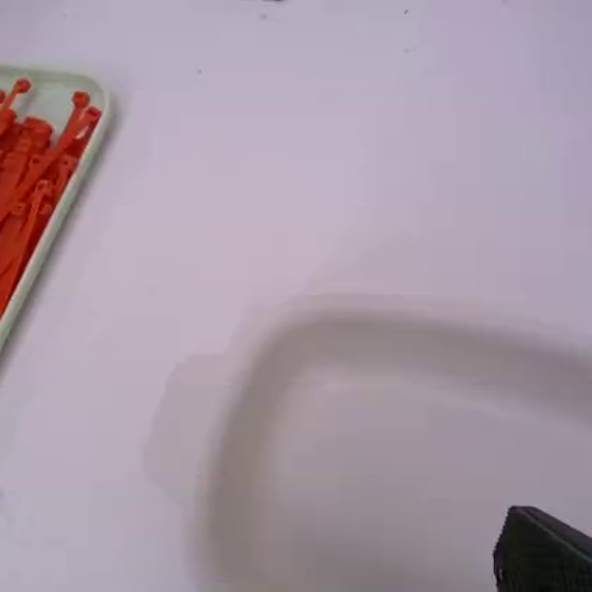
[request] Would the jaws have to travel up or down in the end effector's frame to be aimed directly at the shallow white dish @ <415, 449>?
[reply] down
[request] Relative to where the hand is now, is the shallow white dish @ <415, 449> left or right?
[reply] right
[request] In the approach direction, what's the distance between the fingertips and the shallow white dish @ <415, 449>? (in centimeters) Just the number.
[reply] 12.7
